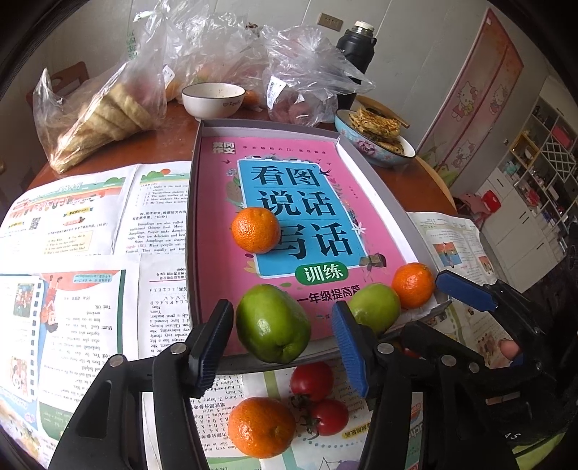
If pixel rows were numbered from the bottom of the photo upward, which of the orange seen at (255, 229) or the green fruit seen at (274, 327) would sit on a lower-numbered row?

the green fruit

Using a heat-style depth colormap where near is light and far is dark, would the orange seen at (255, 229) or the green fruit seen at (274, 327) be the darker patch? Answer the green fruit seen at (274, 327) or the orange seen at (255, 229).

the orange

